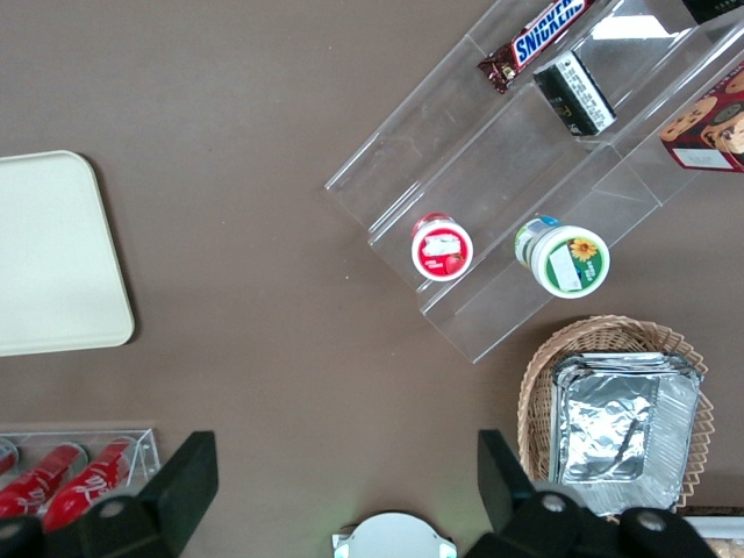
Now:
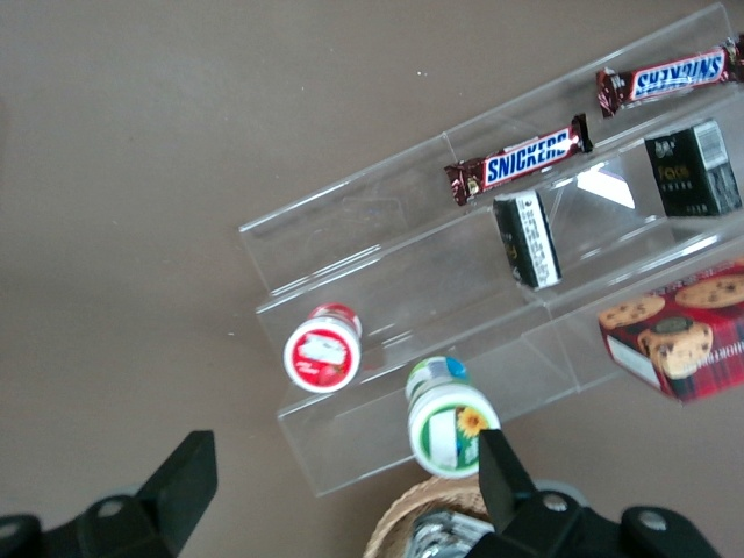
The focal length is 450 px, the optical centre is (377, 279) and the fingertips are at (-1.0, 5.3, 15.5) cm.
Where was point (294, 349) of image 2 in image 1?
[419, 253]
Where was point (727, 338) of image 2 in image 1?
out of view
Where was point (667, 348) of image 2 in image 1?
[729, 131]
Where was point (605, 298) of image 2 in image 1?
[662, 123]
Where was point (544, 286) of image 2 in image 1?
[603, 129]
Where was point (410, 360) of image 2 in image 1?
[508, 234]
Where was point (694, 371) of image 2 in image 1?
out of view
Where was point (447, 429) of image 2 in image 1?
[565, 261]
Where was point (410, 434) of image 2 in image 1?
[537, 276]
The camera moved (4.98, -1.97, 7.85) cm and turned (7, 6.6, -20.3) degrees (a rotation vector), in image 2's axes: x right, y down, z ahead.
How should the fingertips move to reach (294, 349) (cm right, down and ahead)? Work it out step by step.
Same point in image 1: (419, 253)
Lens distortion: small
Corrected for the turn = (419, 253) rotated by (-7, -6.6, 20.3) degrees = (365, 314)
Parallax in x = 365 - 294 = 71 px
Pixels from centre = 365 - 377 = -12 px
Depth = (focal length * move right - pixels from centre * move ahead) / parallax = (450 * 4.98 - (-12) * 7.85) / 71 = (2241 - (-94.2)) / 71 = 2335.2 / 71 = 32.9 cm
Right of the camera = (x - centre x) * depth / focal length = (294 - 377) * 32.9 / 450 = -6.1 cm
Down from the camera = (y - centre y) * depth / focal length = (349 - 279) * 32.9 / 450 = 5.1 cm
Offset = (right, down, depth) - fingertips = (-6.1, 5.1, 32.9) - (-1.0, 5.3, 15.5) = (-5.1, -0.2, 17.4) cm
Would closing now pinch that exact spot? no
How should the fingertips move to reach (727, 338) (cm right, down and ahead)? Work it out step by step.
Same point in image 1: out of view, so can't triangulate
Estimated depth ≈ 26.0 cm
Right of the camera ≈ 20.5 cm
Down from the camera ≈ 3.5 cm
Offset = (right, down, depth) - fingertips = (20.5, 3.5, 26.0) - (-1.0, 5.3, 15.5) = (21.5, -1.8, 10.5) cm
Would closing now pinch that exact spot? no
